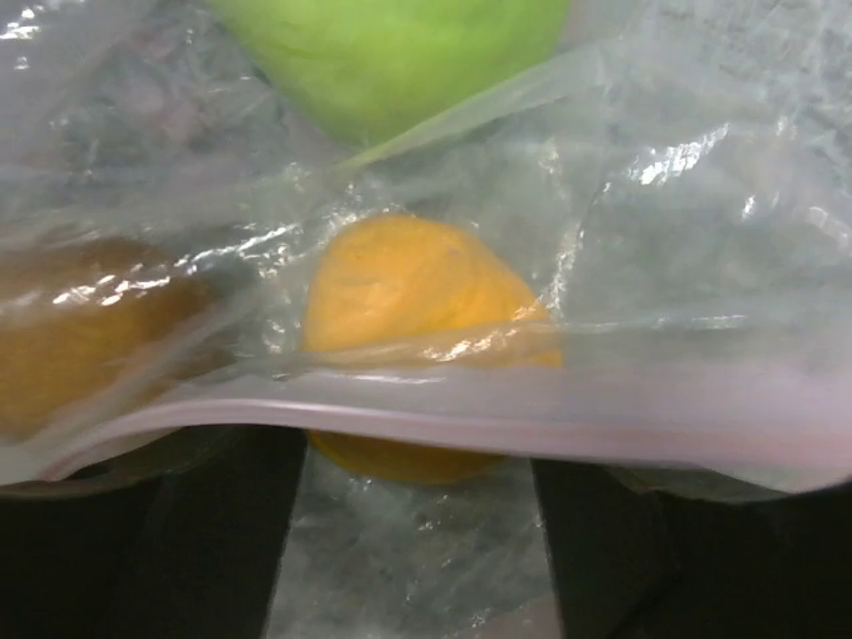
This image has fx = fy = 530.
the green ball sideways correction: Left by 11 mm
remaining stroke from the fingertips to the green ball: 40 mm
